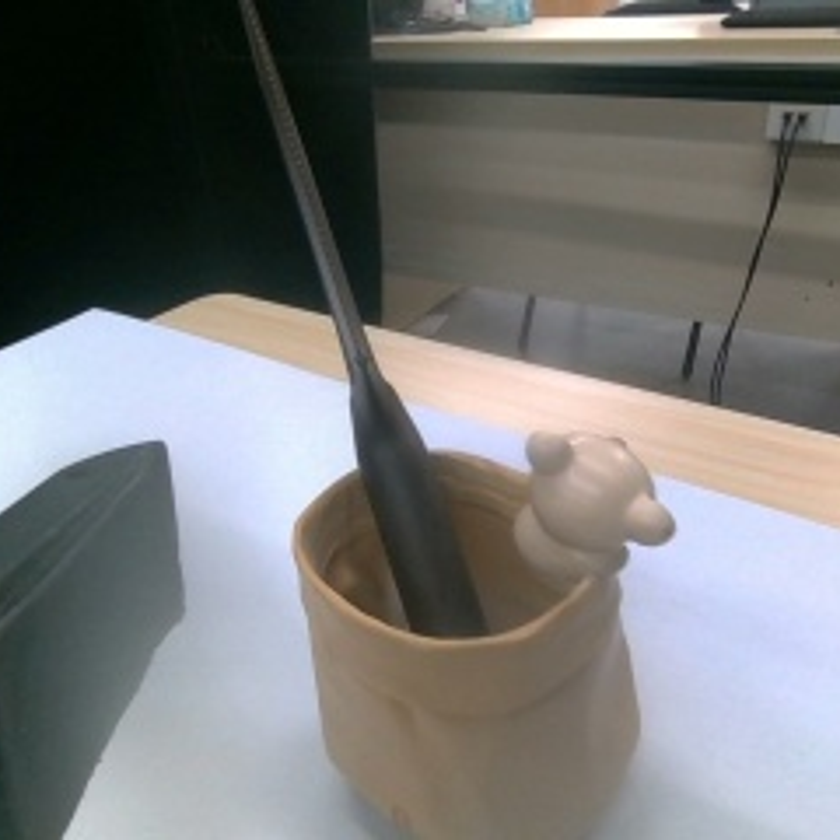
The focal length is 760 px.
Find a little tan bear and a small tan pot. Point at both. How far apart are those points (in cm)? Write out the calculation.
Little tan bear: pixel (593, 509), depth ≈ 15.8 cm
Small tan pot: pixel (477, 726), depth ≈ 15.7 cm
Difference in the image plane ≈ 5.1 cm
Depth difference = 15.8 - 15.7 = 0.1 cm
Total distance = sqrt(difference in the image plane^2 + depth difference^2) = sqrt(5.1^2 + 0.1^2) = 5.1 cm
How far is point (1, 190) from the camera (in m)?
1.189
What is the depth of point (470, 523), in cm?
21.5
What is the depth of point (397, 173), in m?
1.653
